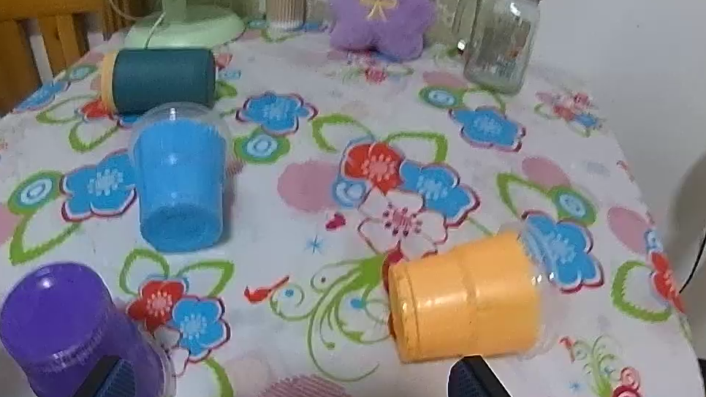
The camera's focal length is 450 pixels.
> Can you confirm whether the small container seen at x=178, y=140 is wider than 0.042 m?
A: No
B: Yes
B
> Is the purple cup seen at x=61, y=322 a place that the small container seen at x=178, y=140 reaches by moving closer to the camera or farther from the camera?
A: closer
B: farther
A
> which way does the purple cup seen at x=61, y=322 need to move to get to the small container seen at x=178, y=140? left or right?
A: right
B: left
A
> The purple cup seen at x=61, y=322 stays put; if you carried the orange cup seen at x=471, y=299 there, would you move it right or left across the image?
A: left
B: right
A
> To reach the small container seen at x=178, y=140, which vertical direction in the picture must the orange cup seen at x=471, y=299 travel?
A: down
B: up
B
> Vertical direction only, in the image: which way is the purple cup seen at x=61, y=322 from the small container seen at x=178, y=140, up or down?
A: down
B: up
A
